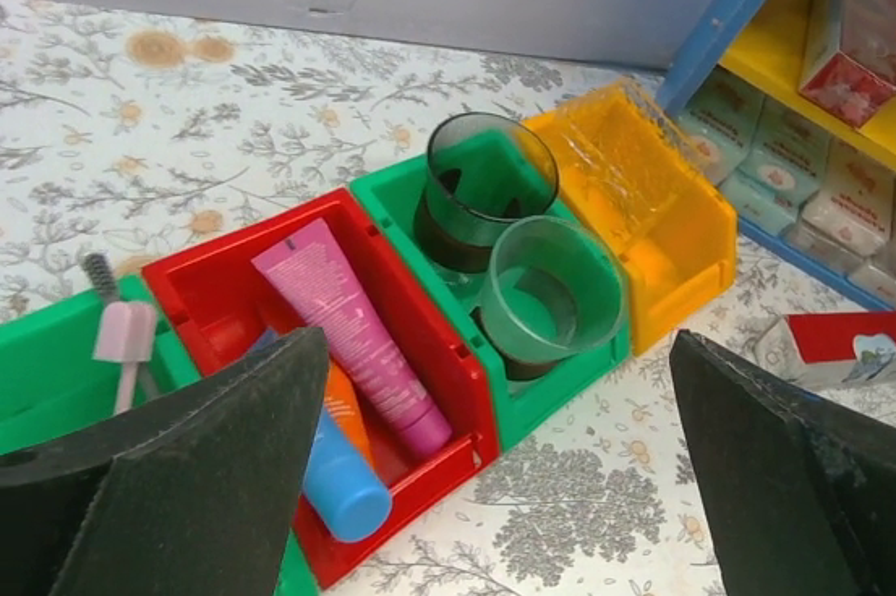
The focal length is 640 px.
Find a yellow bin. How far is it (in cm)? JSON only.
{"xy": [627, 196], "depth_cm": 42.2}
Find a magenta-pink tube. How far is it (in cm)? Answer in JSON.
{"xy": [308, 269], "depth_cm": 35.8}
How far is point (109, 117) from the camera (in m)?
0.439
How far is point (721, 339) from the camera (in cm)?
51.3
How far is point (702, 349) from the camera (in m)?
0.128
